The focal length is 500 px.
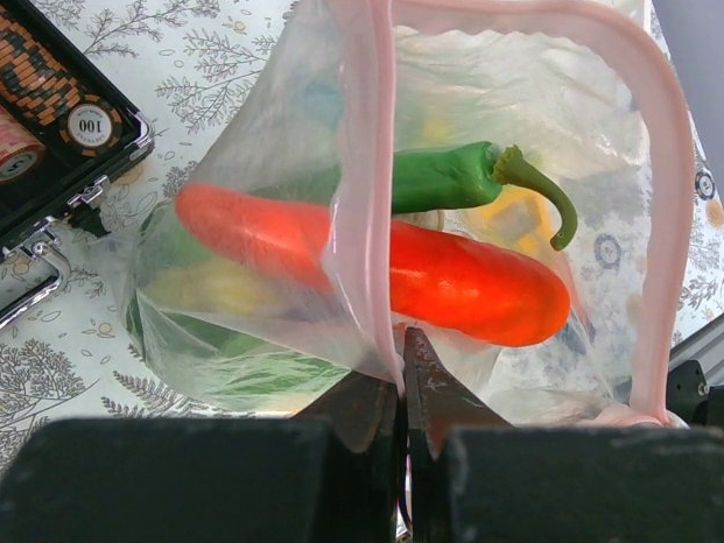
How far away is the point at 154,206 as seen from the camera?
0.376m

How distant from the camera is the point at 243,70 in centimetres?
41.6

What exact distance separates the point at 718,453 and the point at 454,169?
0.147 metres

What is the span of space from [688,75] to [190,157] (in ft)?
2.183

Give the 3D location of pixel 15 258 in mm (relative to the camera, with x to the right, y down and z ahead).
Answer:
(-222, -9, 343)

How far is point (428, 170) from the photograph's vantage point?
0.176 m

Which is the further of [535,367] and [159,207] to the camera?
[535,367]

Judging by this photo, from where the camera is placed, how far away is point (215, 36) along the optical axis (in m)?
0.411

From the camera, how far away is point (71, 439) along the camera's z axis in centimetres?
3.5

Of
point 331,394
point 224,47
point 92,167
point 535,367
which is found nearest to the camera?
point 331,394

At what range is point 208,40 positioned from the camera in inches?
16.09

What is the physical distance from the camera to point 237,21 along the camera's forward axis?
1.379ft

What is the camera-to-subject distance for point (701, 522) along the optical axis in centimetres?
2.8

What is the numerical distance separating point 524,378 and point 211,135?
0.354 metres

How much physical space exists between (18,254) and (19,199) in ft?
0.128

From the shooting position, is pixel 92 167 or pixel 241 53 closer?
pixel 92 167

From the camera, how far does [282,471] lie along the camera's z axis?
0.108 ft

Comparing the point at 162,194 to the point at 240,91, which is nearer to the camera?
the point at 162,194

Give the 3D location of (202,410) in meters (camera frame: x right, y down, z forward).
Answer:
(-0.113, 0.100, 0.370)

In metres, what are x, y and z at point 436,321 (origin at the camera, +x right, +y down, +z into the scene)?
(0.026, 0.017, 0.169)

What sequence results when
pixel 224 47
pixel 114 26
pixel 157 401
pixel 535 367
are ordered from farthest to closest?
pixel 535 367, pixel 224 47, pixel 114 26, pixel 157 401

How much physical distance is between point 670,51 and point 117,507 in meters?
0.840

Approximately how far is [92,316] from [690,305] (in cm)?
63.7
